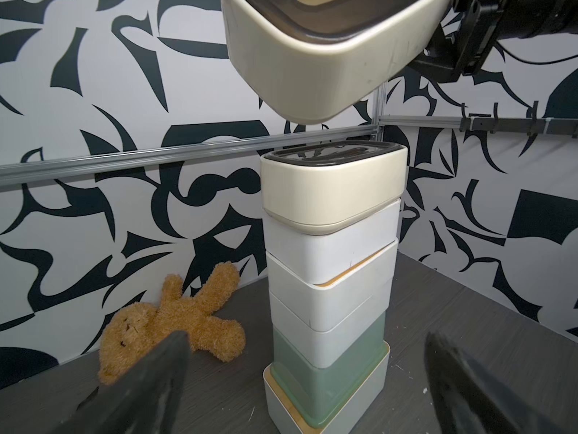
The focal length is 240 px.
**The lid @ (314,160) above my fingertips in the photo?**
yes

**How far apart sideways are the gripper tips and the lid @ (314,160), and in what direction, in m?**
0.013 meters right

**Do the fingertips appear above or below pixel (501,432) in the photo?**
above

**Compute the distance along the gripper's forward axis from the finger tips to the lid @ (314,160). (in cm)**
17.2 centimeters

